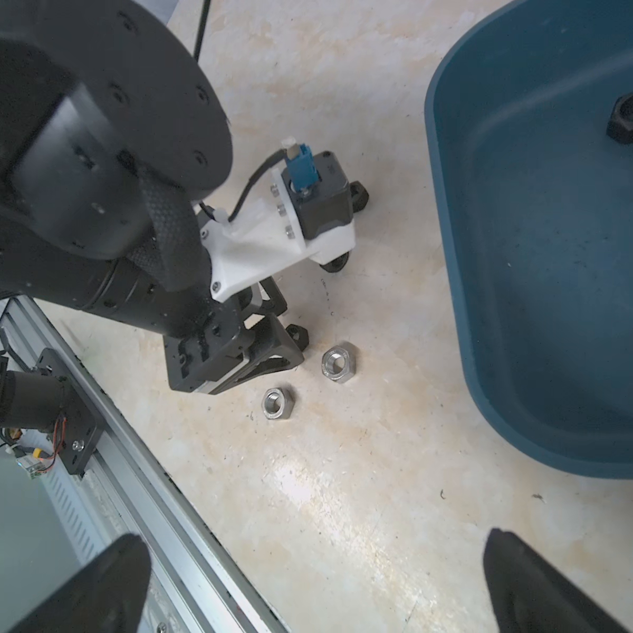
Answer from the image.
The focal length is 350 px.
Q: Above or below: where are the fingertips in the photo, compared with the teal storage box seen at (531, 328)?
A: In the photo, the fingertips are below the teal storage box seen at (531, 328).
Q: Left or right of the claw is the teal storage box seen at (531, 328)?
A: Should be right.
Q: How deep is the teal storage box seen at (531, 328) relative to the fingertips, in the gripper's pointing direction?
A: 13.3 centimetres forward.
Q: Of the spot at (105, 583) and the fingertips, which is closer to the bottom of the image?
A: The spot at (105, 583) is closer to the bottom edge than the fingertips.
